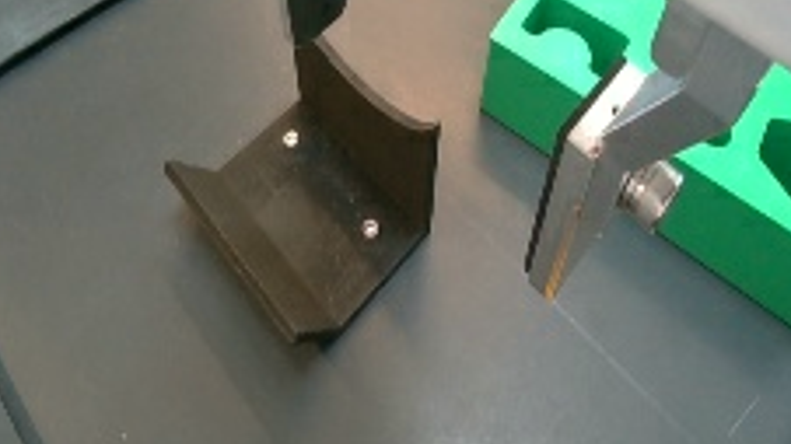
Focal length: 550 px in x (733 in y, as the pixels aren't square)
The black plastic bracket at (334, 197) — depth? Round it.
The black plastic bracket at (334, 197) sits about 34 cm away.
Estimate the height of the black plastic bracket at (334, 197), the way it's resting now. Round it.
I'd say 6 cm.
